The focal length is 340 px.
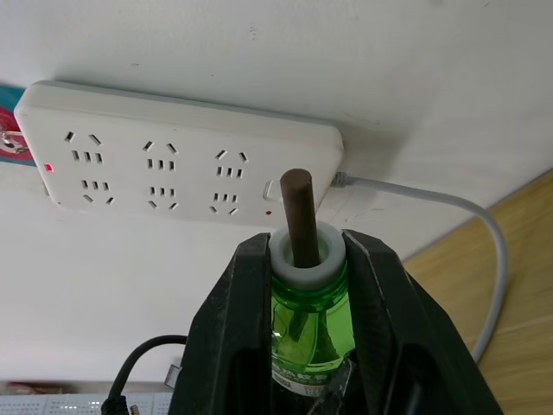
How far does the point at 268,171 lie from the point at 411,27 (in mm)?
113

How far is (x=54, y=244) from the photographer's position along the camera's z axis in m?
0.338

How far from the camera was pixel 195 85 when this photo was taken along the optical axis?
0.197 m

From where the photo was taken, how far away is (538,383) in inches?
9.75

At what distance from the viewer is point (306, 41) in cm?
17.6

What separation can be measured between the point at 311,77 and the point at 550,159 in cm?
20.6

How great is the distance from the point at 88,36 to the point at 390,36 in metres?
0.156

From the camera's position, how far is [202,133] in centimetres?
19.4

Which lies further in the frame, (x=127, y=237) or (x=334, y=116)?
(x=127, y=237)

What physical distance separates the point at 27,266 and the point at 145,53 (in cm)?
32.9

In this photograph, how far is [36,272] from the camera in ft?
1.291

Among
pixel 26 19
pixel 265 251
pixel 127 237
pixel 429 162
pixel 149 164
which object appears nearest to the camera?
pixel 265 251

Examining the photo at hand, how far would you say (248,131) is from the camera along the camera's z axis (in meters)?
0.198

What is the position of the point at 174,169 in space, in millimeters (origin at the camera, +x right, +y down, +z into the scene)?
(-63, -25, 212)

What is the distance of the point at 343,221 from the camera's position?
332mm

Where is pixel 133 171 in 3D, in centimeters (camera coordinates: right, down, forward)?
(-8.9, -2.4, 21.1)

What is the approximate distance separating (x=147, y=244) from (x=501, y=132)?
325mm

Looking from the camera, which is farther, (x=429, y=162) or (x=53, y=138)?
(x=429, y=162)

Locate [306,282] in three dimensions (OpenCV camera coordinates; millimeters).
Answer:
(8, 18, 85)

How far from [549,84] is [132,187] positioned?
270 mm

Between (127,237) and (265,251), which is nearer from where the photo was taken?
(265,251)

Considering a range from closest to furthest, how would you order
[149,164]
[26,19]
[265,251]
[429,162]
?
[265,251] < [26,19] < [149,164] < [429,162]

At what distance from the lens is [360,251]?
0.083m
